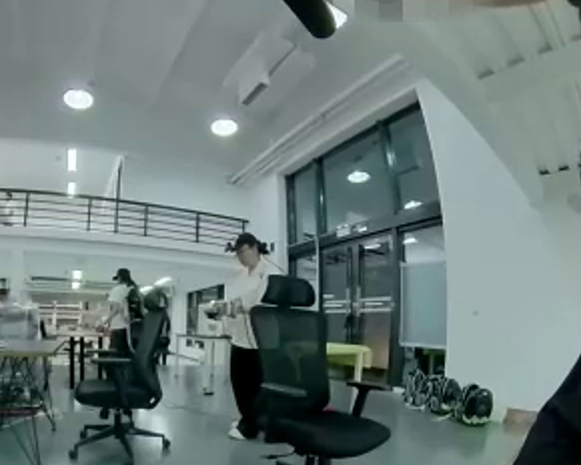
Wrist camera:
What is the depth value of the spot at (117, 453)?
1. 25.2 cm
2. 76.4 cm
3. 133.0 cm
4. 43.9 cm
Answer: 3
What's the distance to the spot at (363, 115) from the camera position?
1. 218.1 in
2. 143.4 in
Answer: 1
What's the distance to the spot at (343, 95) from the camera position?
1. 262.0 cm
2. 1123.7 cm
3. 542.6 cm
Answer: 3
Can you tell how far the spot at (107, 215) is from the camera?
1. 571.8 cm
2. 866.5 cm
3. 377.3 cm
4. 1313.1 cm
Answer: 1
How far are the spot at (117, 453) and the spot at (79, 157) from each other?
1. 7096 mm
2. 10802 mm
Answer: 1
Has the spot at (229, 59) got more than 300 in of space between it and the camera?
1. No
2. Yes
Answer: 1
